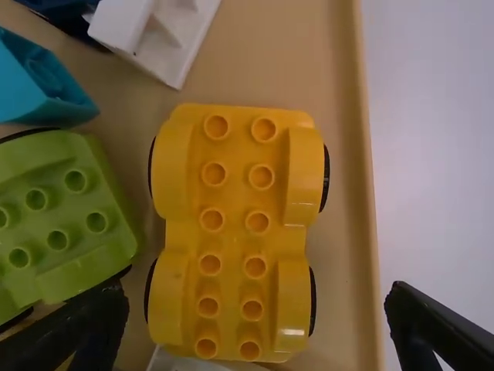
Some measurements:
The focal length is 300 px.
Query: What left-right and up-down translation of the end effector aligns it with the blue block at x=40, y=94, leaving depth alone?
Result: Left by 2.7 inches; up by 2.3 inches
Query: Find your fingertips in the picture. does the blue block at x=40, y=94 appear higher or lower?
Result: Higher
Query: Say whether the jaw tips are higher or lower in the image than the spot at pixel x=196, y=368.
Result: Higher
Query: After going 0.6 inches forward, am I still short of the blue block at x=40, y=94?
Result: Yep
